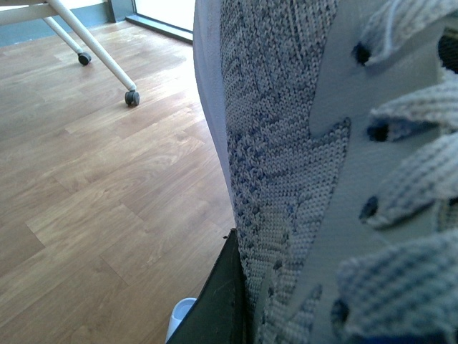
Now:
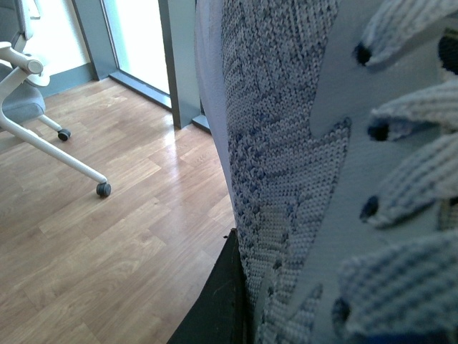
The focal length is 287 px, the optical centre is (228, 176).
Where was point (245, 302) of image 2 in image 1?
on the gripper
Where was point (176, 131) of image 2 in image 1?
hidden
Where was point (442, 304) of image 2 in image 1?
on the gripper
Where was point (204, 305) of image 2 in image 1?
on the gripper
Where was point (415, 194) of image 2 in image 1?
on the gripper
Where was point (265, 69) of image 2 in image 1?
moved
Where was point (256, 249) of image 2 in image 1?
on the gripper
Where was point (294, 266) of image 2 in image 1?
on the gripper
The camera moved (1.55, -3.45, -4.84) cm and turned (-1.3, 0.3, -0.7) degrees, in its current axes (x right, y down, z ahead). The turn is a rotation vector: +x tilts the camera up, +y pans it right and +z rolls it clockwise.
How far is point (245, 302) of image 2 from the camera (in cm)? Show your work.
Match in image 1: it moves with the camera, so can't triangulate
Estimated depth ≈ 6.8 cm
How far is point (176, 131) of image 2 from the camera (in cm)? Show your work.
Match in image 1: hidden, so can't triangulate
Estimated depth ≈ 139.5 cm
